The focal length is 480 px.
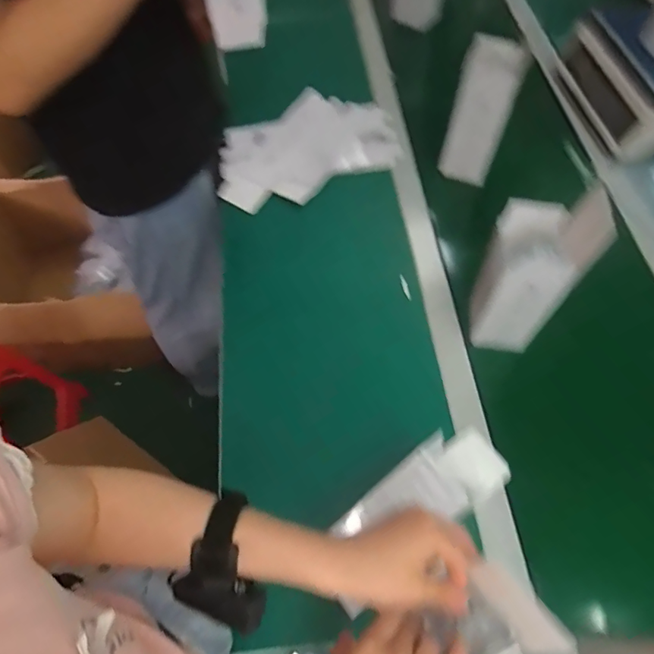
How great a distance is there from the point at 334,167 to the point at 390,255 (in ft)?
0.723

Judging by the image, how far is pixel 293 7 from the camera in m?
1.284

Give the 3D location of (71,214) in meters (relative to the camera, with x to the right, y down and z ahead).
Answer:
(-0.824, -0.364, 1.536)

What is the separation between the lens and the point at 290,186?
0.805 meters

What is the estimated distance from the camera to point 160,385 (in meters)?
1.468

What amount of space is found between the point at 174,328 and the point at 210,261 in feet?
0.943

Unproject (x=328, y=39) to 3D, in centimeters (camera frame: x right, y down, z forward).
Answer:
(0.5, -83.1, 137.6)

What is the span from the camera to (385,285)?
70.7 centimetres

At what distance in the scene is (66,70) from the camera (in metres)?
0.556

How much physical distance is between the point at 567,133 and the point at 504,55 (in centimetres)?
32.9

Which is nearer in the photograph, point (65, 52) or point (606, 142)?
point (65, 52)

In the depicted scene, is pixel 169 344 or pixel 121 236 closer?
pixel 121 236

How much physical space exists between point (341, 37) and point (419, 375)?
1140mm

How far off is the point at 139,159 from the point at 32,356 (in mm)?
840

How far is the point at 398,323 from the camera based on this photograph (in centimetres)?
70.3

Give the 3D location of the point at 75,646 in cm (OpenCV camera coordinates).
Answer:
(-10.3, 13.2, 19.6)

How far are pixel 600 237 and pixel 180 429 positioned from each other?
4.211 feet

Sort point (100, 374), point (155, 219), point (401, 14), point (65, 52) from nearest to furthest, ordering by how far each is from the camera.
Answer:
point (65, 52) < point (155, 219) < point (401, 14) < point (100, 374)

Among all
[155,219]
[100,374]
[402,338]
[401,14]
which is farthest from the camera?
[100,374]

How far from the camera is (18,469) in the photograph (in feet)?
0.773

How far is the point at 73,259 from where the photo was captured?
161.8 centimetres

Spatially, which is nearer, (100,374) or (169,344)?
(169,344)

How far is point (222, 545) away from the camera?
344 mm
